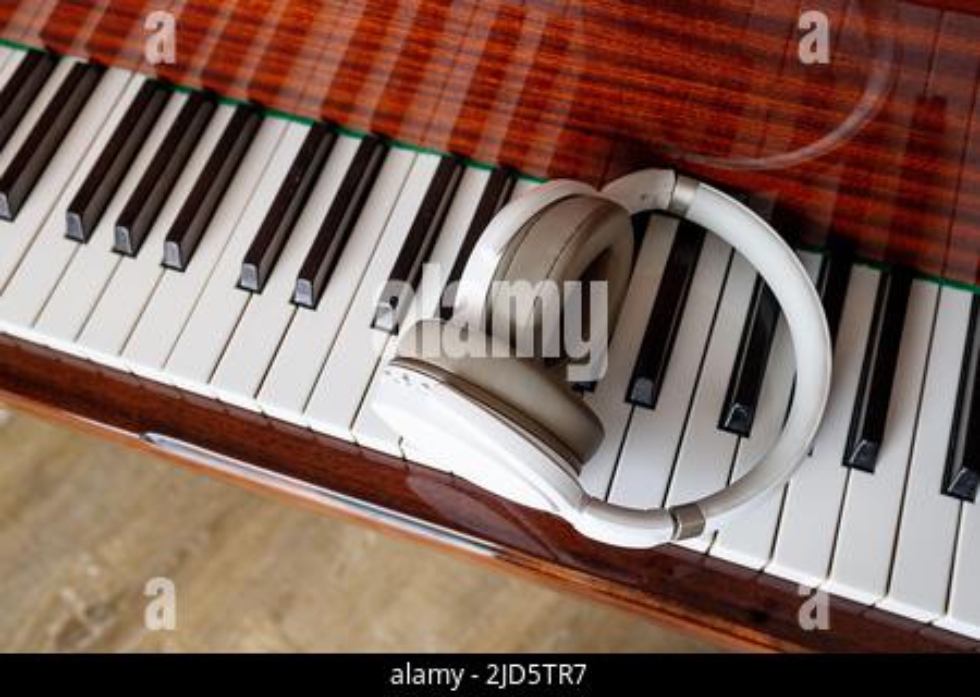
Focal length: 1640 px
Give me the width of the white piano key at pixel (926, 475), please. 0.8 inches.
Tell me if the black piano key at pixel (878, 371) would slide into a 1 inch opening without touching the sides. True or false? True.
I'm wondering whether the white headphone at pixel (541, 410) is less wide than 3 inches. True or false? False.
